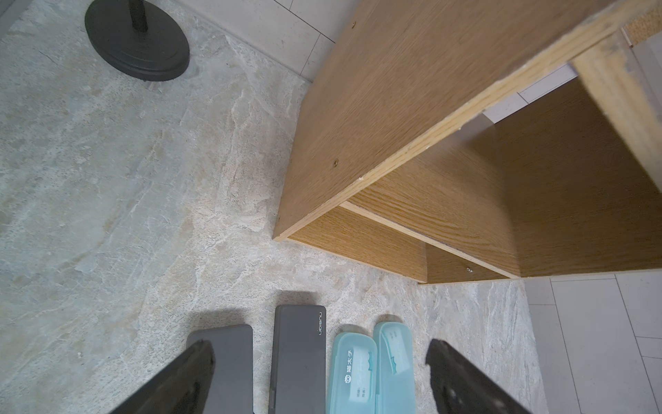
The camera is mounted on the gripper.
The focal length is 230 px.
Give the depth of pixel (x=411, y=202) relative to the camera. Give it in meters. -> Around 0.241 m
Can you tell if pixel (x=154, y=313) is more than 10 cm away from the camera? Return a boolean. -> True
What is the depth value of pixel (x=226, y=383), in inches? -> Around 9.7 in
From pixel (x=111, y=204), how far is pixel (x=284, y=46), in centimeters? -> Around 35.8 cm
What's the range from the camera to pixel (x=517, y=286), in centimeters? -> Around 65.4 cm
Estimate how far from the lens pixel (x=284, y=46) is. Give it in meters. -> Around 0.417 m
